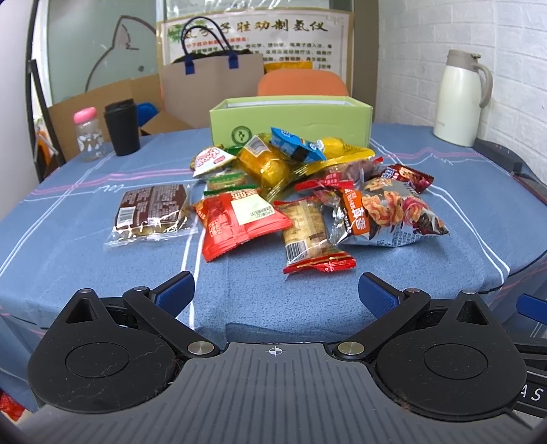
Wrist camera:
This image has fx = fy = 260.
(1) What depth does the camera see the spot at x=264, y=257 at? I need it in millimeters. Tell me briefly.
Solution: About 225 mm.
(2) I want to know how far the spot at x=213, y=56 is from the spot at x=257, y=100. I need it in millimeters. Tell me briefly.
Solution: They're about 546 mm apart.
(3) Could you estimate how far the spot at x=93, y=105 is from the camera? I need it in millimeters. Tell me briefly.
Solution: It's roughly 556 mm from the lens.
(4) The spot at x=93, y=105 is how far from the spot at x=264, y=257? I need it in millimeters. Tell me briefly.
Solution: My estimate is 731 mm.
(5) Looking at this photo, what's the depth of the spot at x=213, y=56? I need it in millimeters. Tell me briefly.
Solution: Roughly 857 mm from the viewpoint.
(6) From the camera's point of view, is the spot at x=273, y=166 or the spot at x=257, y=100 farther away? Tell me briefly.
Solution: It's the spot at x=257, y=100.
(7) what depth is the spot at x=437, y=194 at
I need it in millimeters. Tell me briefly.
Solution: Depth: 317 mm.
